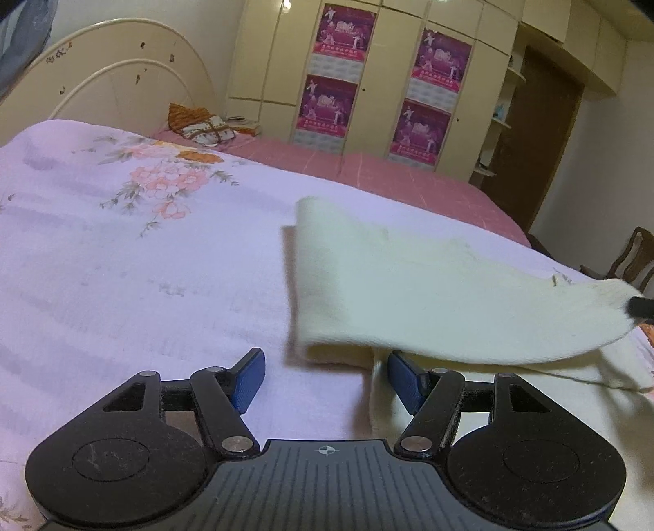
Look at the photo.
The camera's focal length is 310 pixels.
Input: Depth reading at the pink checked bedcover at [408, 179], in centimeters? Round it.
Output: About 146 centimeters
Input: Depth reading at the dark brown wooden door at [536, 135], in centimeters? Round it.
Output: About 228 centimeters
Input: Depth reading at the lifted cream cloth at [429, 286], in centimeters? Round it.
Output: About 20 centimeters
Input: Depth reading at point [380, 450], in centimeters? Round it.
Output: About 6 centimeters
